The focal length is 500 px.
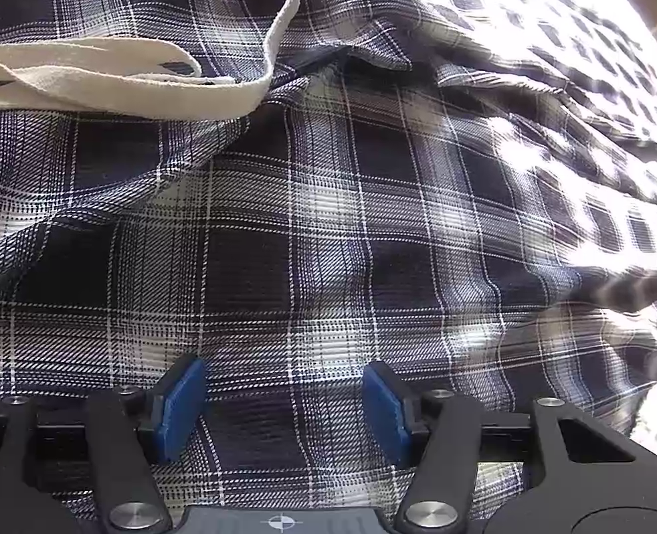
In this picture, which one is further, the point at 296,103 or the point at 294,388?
the point at 296,103

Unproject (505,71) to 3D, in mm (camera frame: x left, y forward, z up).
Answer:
(-119, 299, 127)

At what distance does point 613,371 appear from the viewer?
0.815 ft

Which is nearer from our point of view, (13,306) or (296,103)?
(13,306)

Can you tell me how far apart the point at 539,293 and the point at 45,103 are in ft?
0.760

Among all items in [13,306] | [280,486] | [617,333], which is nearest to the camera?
[13,306]

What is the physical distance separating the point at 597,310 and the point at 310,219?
7.34 inches

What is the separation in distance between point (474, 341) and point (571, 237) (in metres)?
0.119

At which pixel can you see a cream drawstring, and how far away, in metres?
[67,81], 0.144 metres

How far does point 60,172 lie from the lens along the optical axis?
14.2 cm

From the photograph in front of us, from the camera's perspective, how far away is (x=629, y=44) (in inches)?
23.96

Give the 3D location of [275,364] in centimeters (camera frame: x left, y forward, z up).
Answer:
(1.7, 15.9, -3.1)

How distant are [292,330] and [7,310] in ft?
0.299

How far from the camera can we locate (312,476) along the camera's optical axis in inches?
5.86

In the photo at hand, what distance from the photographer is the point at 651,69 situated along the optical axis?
614 mm

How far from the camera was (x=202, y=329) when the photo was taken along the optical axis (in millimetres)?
152

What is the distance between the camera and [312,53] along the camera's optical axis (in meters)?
0.210

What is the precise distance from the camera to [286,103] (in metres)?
0.198
